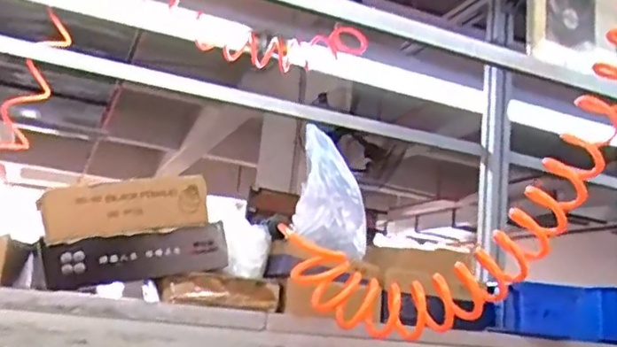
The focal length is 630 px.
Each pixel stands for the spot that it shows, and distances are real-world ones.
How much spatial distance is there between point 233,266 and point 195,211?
3.78 inches

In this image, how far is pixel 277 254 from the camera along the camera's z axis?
30.62 inches

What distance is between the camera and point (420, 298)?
2.238 ft

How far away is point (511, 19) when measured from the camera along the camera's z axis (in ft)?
4.387

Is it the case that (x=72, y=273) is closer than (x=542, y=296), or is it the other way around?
(x=72, y=273)

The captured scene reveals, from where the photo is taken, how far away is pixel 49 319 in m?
0.619

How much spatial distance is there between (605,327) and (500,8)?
74.1 centimetres

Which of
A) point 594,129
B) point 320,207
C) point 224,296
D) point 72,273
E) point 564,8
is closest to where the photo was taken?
point 72,273

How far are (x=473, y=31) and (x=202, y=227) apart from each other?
40.58 inches

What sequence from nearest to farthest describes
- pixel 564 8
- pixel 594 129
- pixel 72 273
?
pixel 72 273 → pixel 564 8 → pixel 594 129

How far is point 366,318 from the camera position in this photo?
2.311ft

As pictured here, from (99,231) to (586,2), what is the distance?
760mm

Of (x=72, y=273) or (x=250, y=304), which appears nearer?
(x=72, y=273)

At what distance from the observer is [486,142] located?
1300mm

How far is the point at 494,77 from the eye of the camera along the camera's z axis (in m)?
1.309

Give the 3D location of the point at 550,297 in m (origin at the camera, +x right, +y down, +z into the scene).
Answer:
(0.329, 0.170, 0.853)

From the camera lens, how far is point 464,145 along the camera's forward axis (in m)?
1.344

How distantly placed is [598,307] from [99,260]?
0.716 meters

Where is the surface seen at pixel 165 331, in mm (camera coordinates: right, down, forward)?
(-153, 170, 671)

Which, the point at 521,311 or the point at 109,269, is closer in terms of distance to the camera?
the point at 109,269

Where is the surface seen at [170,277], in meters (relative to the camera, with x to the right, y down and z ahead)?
(-0.155, 0.117, 0.705)

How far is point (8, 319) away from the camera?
2.004ft

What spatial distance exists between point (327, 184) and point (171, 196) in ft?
0.797
